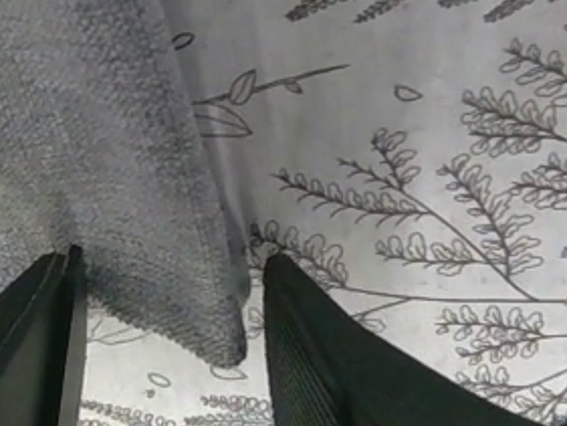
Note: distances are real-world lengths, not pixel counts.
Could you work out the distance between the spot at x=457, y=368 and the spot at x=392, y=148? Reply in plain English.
It's about 1.9 in.
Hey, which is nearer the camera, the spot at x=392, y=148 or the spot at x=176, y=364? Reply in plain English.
The nearer one is the spot at x=392, y=148.
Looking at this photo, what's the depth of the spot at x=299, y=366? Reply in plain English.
3.9 in, roughly.
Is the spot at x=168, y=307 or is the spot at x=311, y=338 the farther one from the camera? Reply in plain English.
Looks like the spot at x=168, y=307.
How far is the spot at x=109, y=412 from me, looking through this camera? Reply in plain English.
Depth: 6.8 in.
